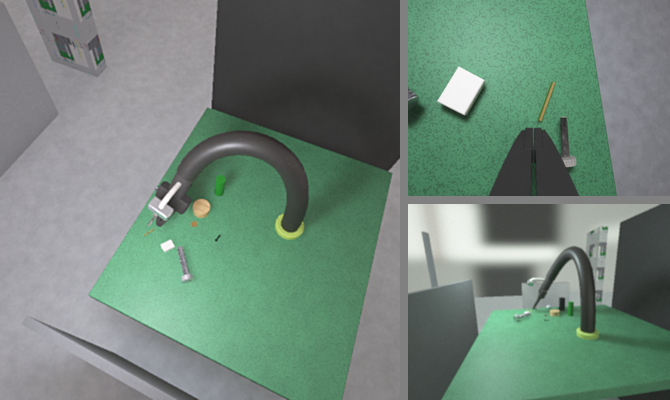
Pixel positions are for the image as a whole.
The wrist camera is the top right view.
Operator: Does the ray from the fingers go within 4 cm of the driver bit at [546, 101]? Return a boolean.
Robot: true
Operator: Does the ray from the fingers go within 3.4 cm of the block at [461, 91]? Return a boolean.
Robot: false
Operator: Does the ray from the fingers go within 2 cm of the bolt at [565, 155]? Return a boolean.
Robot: false
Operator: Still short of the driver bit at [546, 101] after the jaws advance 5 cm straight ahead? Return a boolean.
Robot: false
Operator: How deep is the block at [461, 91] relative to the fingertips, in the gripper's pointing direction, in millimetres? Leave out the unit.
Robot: 16
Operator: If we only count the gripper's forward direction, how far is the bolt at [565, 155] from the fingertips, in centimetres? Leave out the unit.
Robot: 0.7
